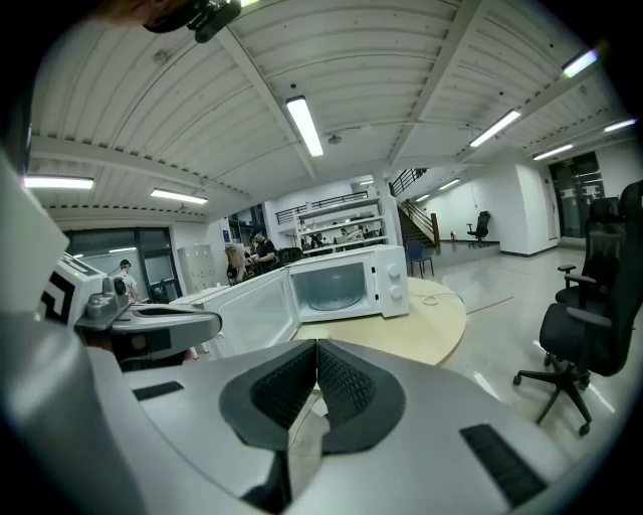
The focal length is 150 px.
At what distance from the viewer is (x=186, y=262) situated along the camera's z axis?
324.1 cm

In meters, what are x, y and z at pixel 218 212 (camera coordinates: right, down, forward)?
(-3.097, -1.635, 4.110)

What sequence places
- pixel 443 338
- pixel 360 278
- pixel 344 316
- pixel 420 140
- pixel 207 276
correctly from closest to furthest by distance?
pixel 443 338 → pixel 344 316 → pixel 360 278 → pixel 420 140 → pixel 207 276

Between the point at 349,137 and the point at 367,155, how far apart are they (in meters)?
0.93

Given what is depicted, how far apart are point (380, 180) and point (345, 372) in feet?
13.57

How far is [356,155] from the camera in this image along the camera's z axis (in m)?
2.92

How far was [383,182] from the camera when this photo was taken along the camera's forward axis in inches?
127.08

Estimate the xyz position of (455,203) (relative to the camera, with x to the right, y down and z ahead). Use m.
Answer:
(4.759, -2.132, 3.995)

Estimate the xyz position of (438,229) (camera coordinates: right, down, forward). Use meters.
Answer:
(4.323, -1.272, 4.561)

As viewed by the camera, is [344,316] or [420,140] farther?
[420,140]

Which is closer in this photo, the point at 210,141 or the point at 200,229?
the point at 210,141

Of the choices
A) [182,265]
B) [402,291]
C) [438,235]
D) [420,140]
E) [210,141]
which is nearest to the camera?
[402,291]

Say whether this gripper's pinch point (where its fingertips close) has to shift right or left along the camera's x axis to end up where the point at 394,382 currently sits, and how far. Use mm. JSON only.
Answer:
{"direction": "right", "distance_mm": 39}

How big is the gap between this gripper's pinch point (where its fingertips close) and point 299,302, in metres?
0.57

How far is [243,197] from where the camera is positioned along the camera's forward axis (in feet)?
12.00

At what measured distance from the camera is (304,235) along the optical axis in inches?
149.55

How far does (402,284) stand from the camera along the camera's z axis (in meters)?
0.49

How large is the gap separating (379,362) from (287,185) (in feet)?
14.12

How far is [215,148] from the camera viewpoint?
1760 mm

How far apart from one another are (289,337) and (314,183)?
152.06 inches

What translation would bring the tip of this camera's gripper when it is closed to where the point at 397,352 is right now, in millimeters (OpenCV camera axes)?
(225, 187, 251)

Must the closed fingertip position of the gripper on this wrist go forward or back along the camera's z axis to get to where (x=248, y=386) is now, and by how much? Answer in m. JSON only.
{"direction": "back", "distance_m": 0.057}

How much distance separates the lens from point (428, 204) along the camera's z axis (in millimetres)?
4636

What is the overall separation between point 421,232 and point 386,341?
223.81 inches

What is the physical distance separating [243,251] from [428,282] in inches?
218.32

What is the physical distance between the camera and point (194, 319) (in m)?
0.12

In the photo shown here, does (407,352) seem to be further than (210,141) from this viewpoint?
No
